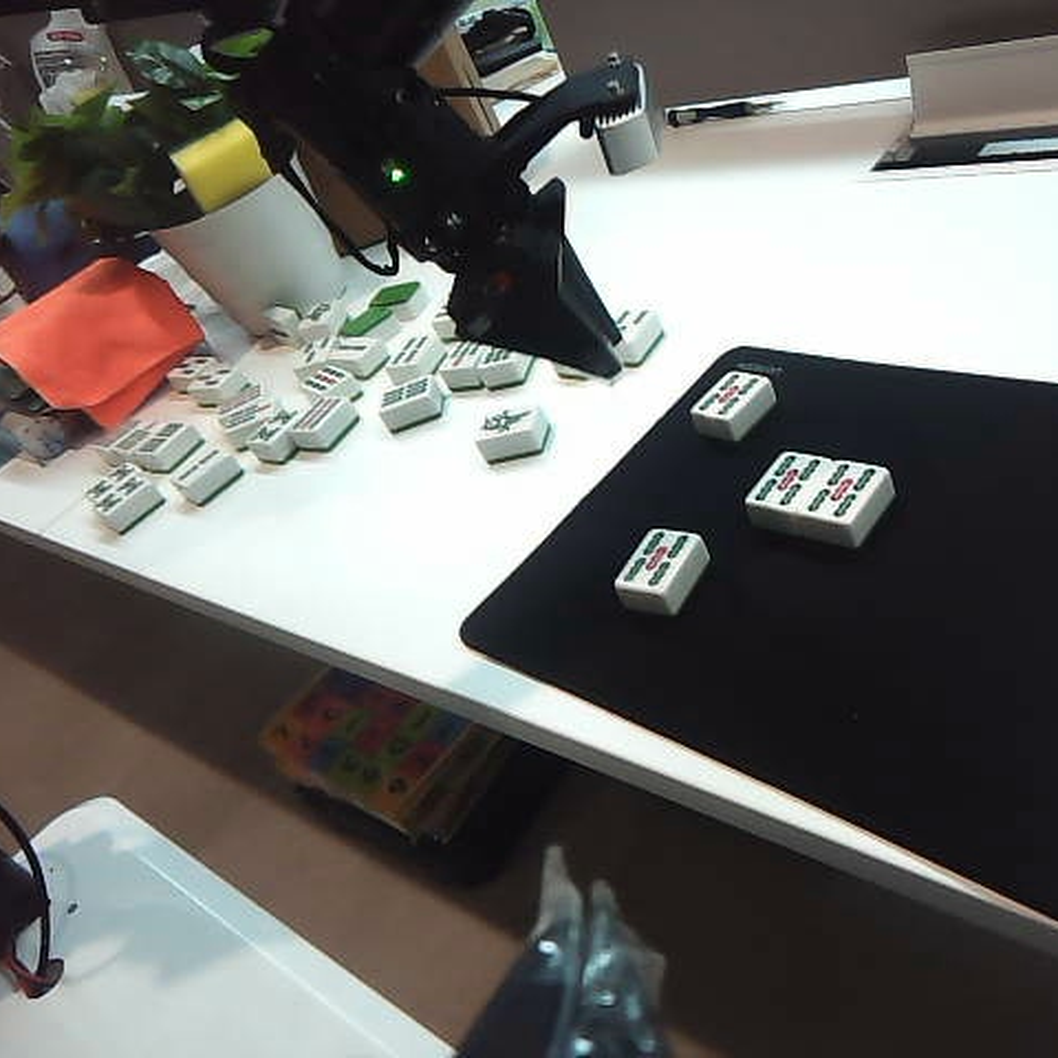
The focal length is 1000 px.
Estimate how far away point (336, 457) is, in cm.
78.4
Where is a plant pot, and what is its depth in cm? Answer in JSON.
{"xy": [258, 252], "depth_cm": 97.0}
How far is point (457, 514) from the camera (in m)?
0.668
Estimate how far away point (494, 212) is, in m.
0.445
